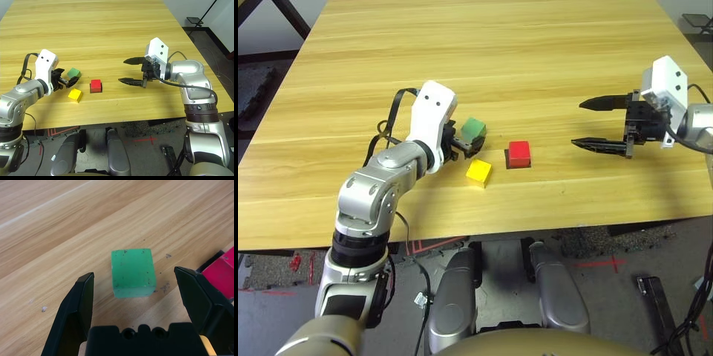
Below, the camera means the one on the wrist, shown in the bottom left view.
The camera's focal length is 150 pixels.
Depth to the green block seen at (x=132, y=272), please. (Unit: cm) Answer: 13.3 centimetres
What's the depth of point (x=5, y=333) in this frame, in cm? Answer: 15.2 centimetres
distance camera point (x=68, y=301)
(Unit: cm) Answer: 8.4 centimetres
Point (x=187, y=264) — depth, in cm? Answer: 17.9 centimetres
For point (x=32, y=329) and point (x=48, y=201), whose distance to the camera is larger? Answer: point (x=48, y=201)
Tell me by how much point (x=175, y=186) is farther from the camera than point (x=52, y=318). (Unit: cm) Answer: 8.0 centimetres
